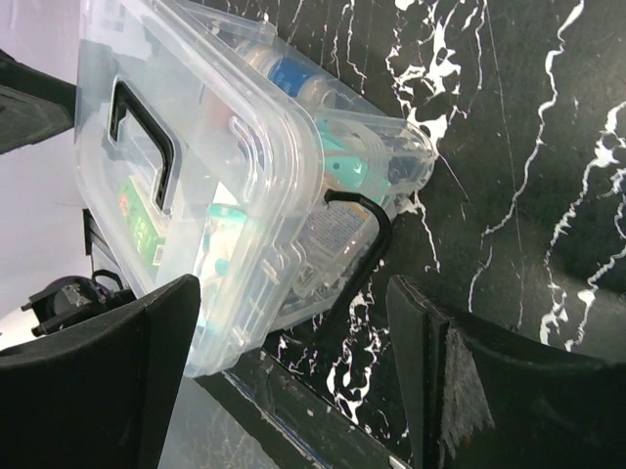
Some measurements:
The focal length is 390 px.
Operator: Along the direction of approach, how far does the dark handle at (127,102) lie ahead of the tips?
Robot: 0.117m
Operator: To center the gripper on the dark handle at (127,102), go left or right?
Robot: left
Operator: So is the green packet left of the fingers, or right of them?
Robot: left
